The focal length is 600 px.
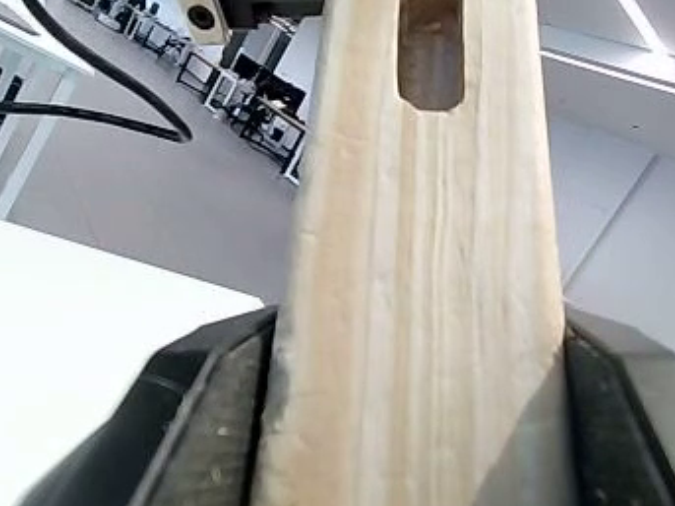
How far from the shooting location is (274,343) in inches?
3.35

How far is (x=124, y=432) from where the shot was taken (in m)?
0.06

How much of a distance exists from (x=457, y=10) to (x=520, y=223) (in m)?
0.05

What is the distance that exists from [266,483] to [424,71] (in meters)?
0.08

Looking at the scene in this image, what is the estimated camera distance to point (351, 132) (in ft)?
0.33

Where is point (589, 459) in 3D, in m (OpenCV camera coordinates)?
(0.031, 0.026, 0.069)

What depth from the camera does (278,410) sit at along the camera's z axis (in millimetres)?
79

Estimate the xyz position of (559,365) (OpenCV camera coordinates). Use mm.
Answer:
(31, 16, 79)

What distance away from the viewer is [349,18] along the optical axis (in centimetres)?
11.0

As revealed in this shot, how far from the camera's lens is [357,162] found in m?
0.10

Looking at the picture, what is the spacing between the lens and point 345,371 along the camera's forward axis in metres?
0.08

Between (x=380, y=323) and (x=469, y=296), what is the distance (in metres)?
0.01

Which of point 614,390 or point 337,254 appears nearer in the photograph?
point 614,390

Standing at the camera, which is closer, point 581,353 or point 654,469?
point 654,469

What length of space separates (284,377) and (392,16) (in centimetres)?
6.8

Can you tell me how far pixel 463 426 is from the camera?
0.08 meters

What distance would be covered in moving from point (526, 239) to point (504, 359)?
20mm

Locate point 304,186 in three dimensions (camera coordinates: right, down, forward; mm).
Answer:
(-5, -10, 96)

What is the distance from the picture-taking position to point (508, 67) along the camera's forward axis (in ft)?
0.34

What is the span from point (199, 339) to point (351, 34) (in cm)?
6.1

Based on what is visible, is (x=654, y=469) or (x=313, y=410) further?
(x=313, y=410)
